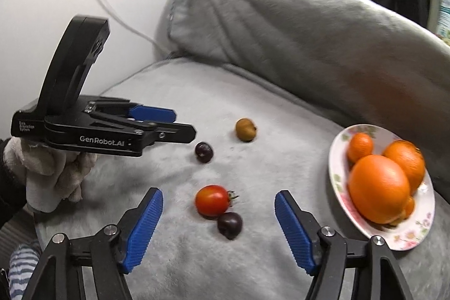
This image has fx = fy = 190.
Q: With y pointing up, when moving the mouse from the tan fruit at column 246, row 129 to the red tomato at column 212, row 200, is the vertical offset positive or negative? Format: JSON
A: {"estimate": "negative"}
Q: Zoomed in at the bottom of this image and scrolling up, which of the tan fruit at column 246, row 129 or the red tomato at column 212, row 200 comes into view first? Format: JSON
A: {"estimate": "the red tomato"}
